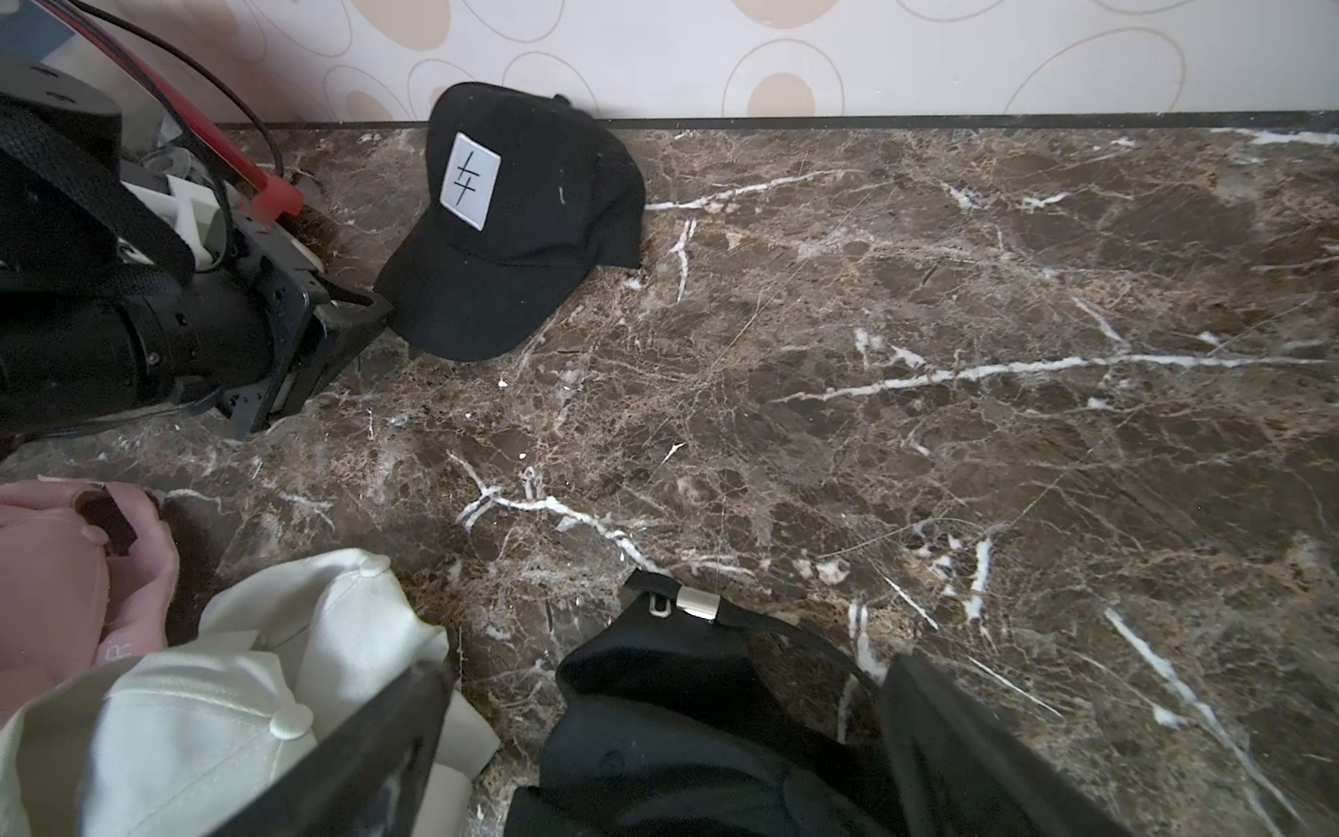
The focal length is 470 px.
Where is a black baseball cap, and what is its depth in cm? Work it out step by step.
Position in the image: (537, 190)
Edge pixels: (429, 203), (625, 267)
Size in the image = √((625 - 429)² + (267 - 203)²) = 206 px
Actual size ≈ 14.9 cm
Depth = focal length · actual size / size in the image = 470 · 14.9 / 206 = 34.0 cm
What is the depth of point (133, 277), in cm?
20.0
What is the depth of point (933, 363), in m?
0.281
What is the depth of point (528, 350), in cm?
34.2
